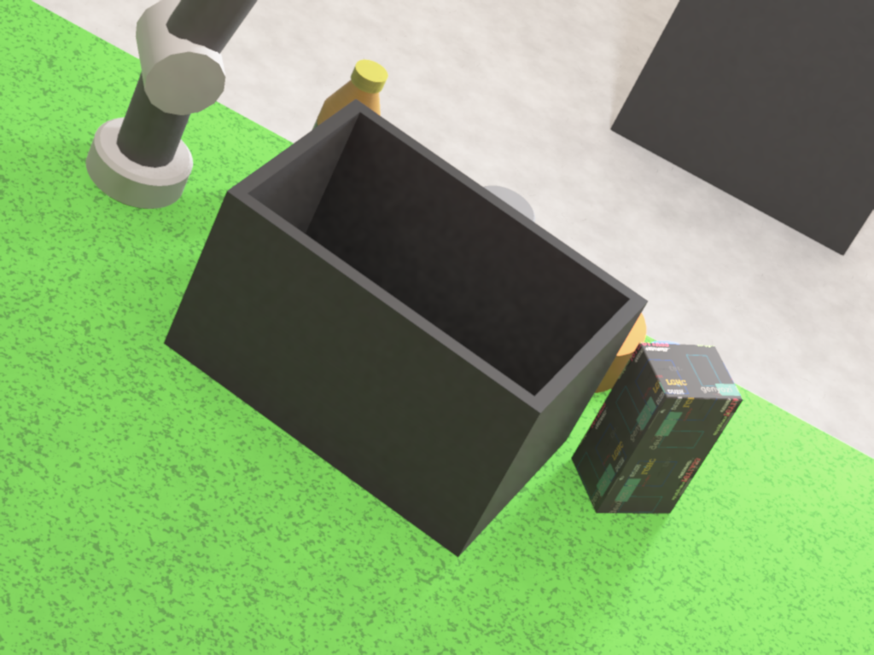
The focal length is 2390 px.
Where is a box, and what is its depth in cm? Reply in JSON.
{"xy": [655, 428], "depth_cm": 194.4}
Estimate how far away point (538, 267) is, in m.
1.979
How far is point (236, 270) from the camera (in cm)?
188.7
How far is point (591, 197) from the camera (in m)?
4.020
